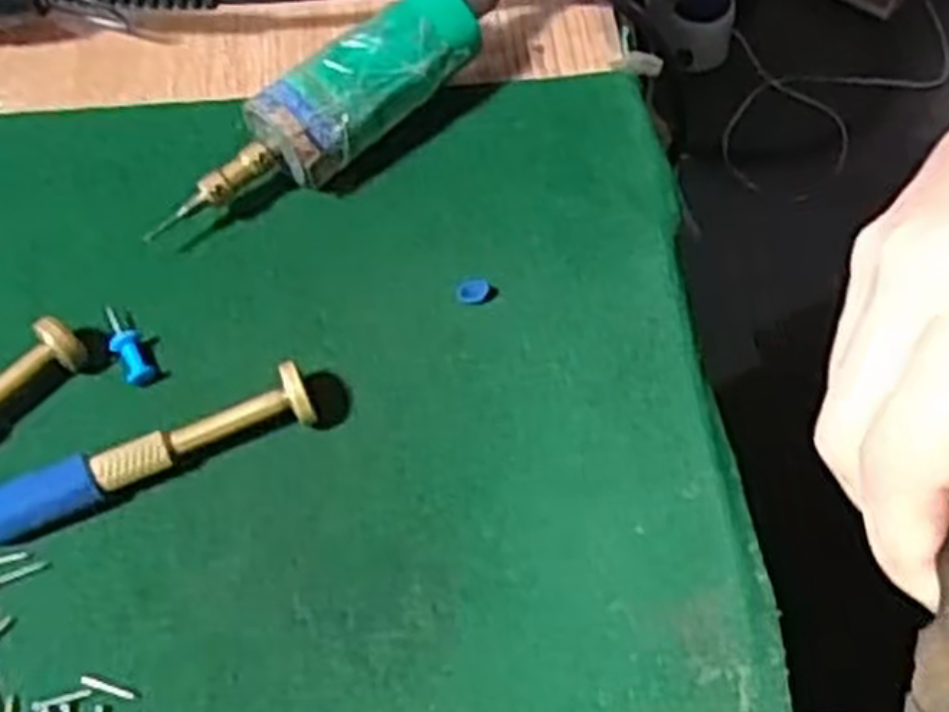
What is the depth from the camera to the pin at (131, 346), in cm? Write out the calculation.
Opposite edges: (105, 308), (149, 385)
Physical size across the view: about 2.2 cm
Size in pixels = sqrt((149 - 105)^2 + (385 - 308)^2) = 89 px
Focal length: about 1150 px
Depth = focal length * physical size / size in pixels = 1150 * 2.2 / 89 = 28.4 cm
